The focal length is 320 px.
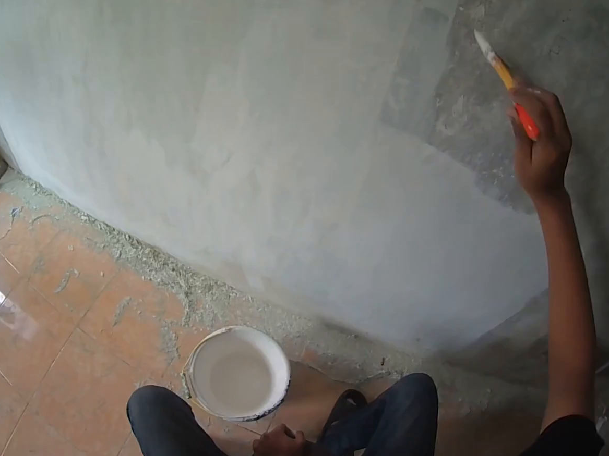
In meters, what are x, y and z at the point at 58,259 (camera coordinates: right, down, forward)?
(-1.057, 0.149, 1.079)

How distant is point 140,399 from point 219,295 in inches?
28.39

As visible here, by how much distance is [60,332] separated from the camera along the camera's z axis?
0.911m

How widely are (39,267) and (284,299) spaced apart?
1079 millimetres

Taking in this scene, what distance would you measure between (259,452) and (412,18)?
0.807 meters

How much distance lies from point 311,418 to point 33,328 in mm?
1126

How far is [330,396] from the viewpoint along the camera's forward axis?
1010mm

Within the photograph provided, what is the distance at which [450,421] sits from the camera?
1009 millimetres

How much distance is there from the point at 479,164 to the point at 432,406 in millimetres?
502

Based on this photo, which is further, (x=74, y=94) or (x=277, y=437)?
(x=74, y=94)

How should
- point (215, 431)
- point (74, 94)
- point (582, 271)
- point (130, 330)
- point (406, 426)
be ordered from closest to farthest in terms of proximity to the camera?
point (582, 271), point (406, 426), point (74, 94), point (215, 431), point (130, 330)

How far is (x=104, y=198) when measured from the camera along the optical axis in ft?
3.522

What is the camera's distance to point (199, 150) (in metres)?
0.714

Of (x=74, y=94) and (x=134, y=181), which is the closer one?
(x=74, y=94)

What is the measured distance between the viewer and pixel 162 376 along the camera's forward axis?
0.931 metres

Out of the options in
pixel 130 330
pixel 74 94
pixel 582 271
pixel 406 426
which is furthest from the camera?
pixel 130 330

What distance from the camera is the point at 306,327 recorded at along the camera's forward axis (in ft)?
3.794

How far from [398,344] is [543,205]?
943 mm

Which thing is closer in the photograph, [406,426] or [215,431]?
[406,426]

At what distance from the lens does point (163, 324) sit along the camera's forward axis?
1.041m

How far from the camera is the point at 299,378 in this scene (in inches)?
40.74

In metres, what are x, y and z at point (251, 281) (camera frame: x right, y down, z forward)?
(-0.187, 0.191, 1.117)

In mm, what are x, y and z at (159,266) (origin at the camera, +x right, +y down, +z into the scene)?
(-570, 156, 1170)
